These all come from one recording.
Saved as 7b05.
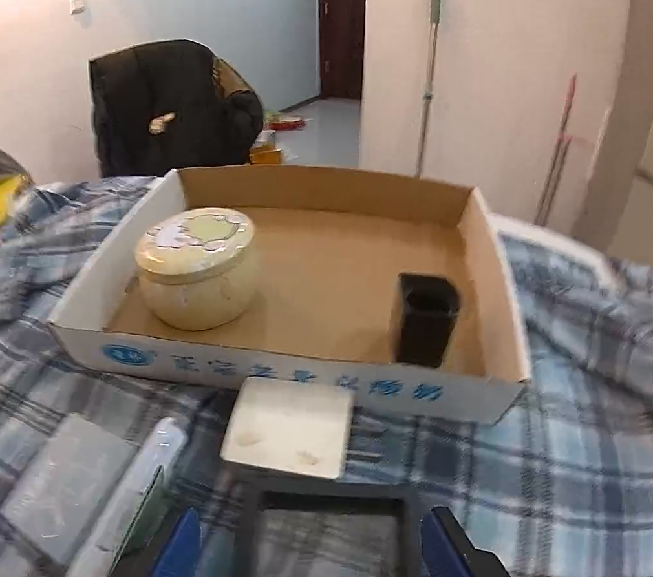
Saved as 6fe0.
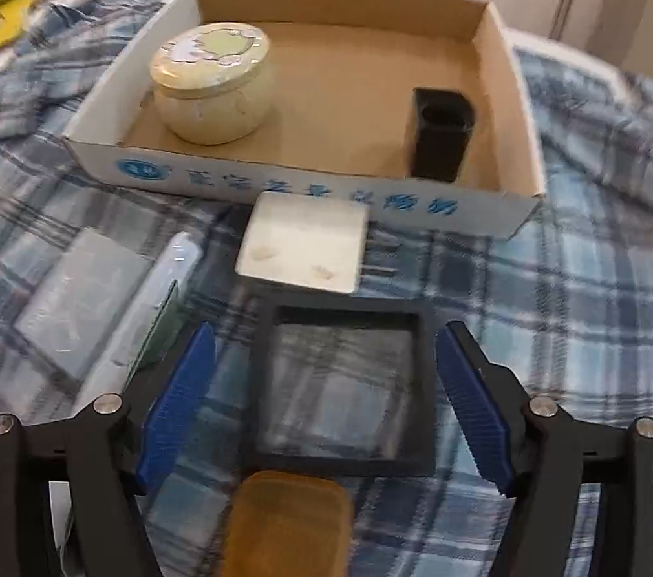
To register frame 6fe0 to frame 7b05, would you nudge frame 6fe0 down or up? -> Down.
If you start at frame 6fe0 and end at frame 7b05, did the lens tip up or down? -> Up.
